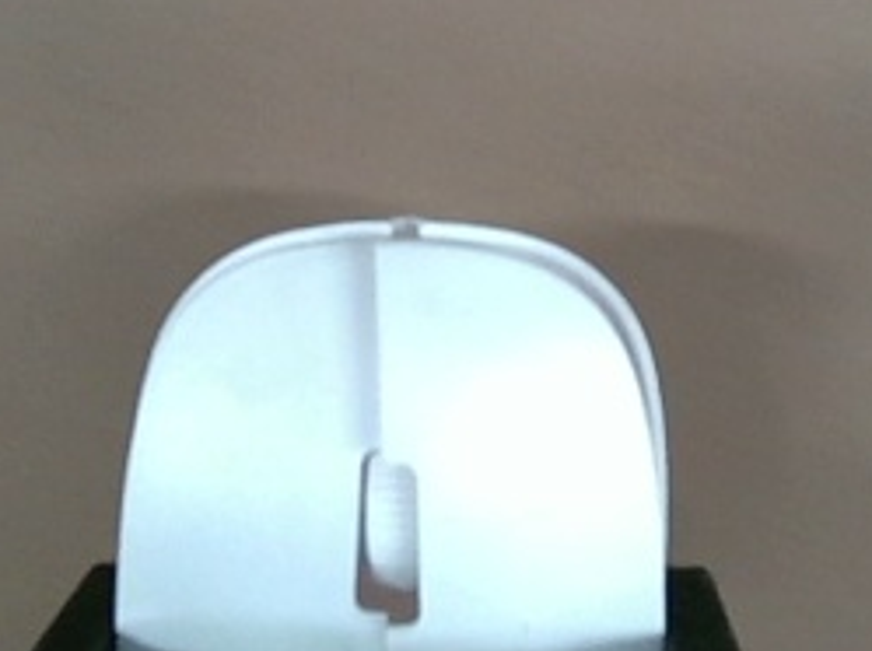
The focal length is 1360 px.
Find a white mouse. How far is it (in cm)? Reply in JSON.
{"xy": [390, 586], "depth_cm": 13.0}
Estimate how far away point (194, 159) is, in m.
0.185
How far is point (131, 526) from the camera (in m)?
0.134
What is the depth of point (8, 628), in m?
0.196
